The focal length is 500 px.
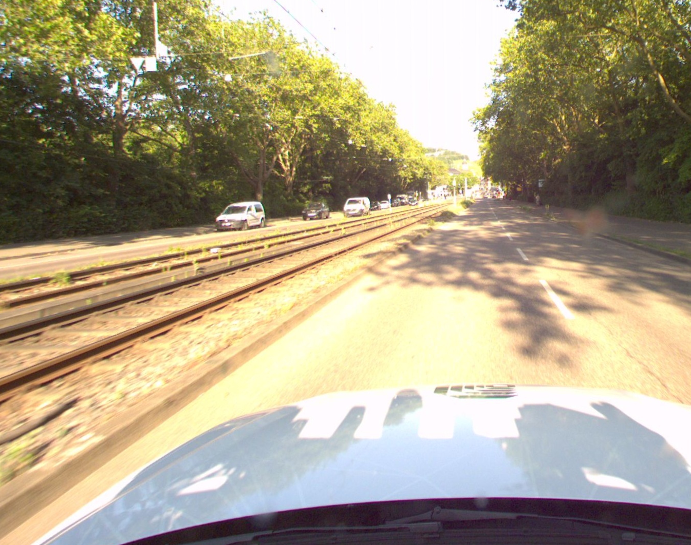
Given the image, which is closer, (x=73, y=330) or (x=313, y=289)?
(x=73, y=330)

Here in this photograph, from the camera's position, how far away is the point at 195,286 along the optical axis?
10.1 meters

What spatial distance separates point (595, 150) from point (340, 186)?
1800 inches

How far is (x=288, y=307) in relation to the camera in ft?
22.8

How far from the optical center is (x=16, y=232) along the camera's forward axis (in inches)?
1027

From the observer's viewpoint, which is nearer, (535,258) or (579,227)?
(535,258)

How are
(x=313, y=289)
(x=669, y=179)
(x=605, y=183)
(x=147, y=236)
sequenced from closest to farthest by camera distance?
1. (x=313, y=289)
2. (x=669, y=179)
3. (x=147, y=236)
4. (x=605, y=183)

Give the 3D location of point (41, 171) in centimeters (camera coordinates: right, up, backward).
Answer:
(-1403, 507, -2784)

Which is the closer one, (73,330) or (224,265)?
(73,330)

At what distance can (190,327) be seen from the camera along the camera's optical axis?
6697 mm

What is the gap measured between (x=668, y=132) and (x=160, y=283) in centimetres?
2051

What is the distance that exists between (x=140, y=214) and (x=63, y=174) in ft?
19.5

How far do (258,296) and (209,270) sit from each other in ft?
12.1

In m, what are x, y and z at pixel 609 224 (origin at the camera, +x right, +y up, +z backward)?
(13.34, 2.22, -22.93)

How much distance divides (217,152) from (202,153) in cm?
642

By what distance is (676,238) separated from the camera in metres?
13.8

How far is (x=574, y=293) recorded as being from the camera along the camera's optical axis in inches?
291

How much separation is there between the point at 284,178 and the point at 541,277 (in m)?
56.6

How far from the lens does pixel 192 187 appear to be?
141 ft

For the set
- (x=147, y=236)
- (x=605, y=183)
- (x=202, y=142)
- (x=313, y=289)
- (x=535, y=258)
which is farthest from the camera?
(x=202, y=142)

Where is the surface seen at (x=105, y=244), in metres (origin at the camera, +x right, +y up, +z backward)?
(-10.52, 1.54, -26.36)

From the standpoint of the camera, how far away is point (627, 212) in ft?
92.4

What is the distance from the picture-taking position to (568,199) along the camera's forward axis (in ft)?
151
